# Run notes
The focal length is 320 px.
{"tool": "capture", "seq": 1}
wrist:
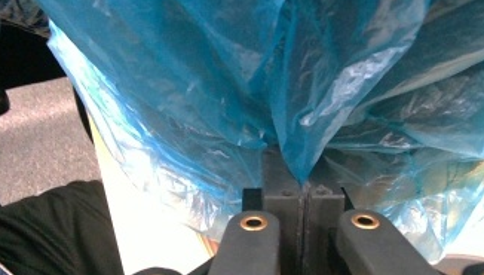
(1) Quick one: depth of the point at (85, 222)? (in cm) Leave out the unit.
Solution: 39.5
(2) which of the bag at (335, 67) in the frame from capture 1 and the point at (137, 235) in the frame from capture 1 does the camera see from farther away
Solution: point at (137, 235) in the frame from capture 1
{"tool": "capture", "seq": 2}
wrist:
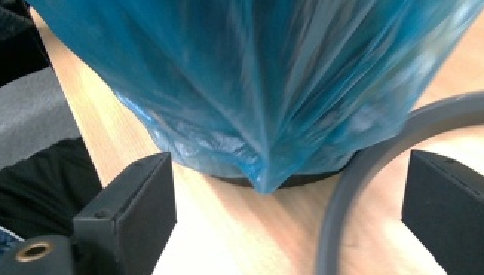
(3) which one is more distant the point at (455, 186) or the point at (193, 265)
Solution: point at (193, 265)
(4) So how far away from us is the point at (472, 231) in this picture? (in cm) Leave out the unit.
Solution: 7.1
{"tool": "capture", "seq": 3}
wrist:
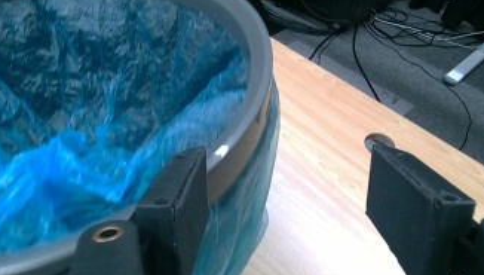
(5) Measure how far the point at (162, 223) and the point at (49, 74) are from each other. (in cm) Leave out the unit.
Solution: 25.4
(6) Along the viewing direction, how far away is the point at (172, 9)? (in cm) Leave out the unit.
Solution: 25.8
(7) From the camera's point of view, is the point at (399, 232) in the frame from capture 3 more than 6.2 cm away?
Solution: Yep
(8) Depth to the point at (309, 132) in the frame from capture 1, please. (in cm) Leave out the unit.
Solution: 8.7
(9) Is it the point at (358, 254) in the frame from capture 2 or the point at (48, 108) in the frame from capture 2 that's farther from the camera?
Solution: point at (48, 108) in the frame from capture 2
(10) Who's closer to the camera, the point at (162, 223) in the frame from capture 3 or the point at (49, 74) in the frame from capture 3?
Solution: point at (162, 223) in the frame from capture 3
